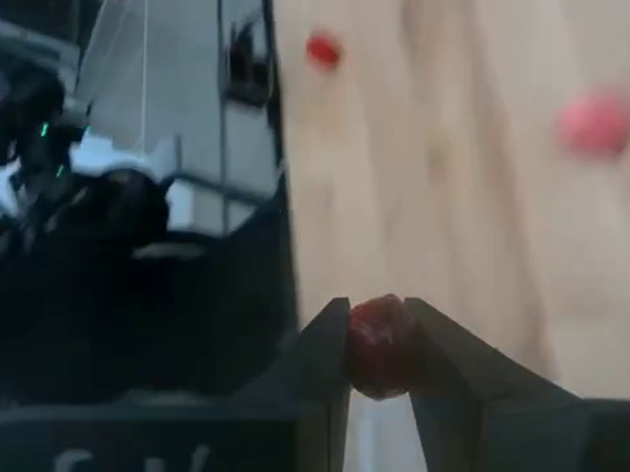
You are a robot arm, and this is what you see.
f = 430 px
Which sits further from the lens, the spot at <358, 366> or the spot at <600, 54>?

spot at <600, 54>

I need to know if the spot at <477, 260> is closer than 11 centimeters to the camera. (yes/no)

no

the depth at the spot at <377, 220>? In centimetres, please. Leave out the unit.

28.7

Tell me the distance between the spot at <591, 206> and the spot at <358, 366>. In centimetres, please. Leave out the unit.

14.8

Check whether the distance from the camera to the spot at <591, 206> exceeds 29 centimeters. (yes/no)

no

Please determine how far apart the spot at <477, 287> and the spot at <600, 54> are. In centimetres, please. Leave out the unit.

12.2

